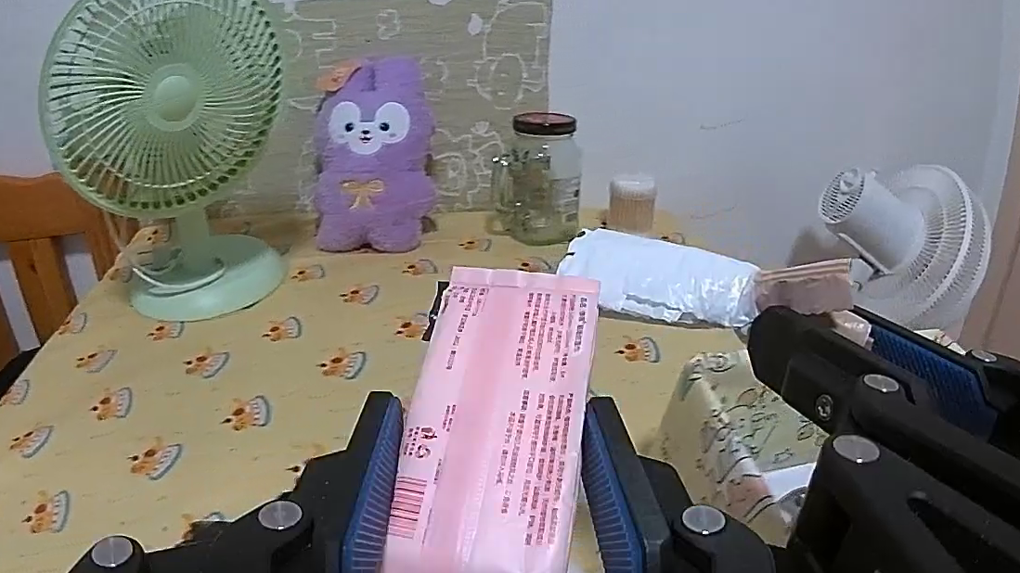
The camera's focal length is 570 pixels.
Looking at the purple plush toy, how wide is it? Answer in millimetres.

120

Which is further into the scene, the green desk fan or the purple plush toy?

purple plush toy

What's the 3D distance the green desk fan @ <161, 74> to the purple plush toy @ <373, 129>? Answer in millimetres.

265

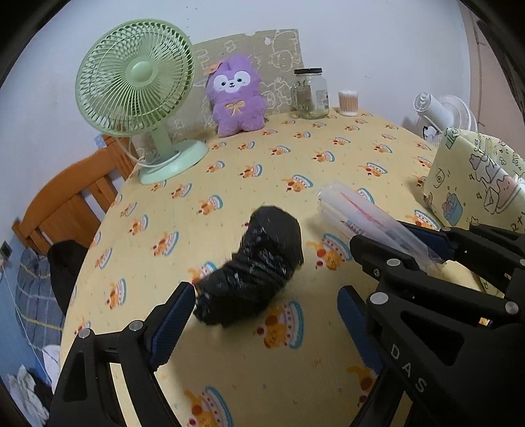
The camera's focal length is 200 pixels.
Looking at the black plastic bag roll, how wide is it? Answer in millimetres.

43

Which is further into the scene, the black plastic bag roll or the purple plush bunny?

purple plush bunny

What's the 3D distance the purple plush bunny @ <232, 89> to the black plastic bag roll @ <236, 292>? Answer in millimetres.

454

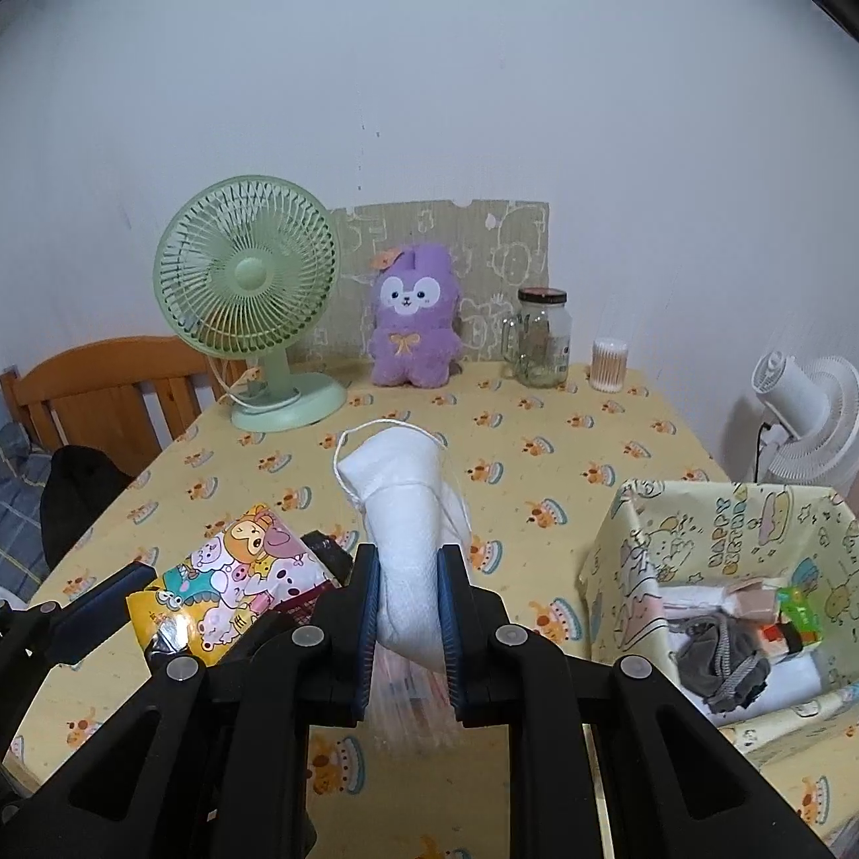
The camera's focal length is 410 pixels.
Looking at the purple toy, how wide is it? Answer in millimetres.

116

